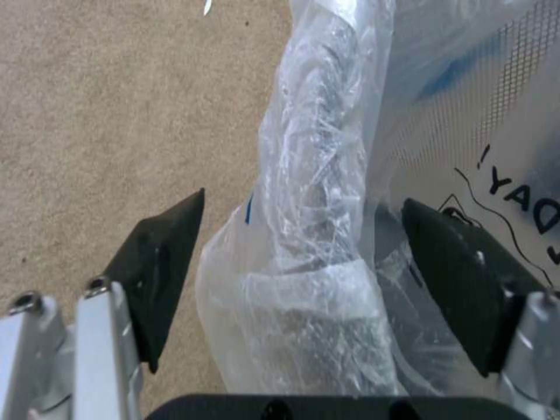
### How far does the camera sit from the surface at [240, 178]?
The camera is 36.6 cm from the surface at [240, 178].

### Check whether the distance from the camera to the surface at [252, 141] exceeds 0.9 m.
No.

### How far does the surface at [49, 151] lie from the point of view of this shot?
34.9 cm from the camera.

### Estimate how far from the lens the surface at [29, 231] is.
The depth is 32.1 cm.

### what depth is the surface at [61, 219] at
It's roughly 32.8 cm from the lens.

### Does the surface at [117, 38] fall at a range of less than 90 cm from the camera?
Yes.

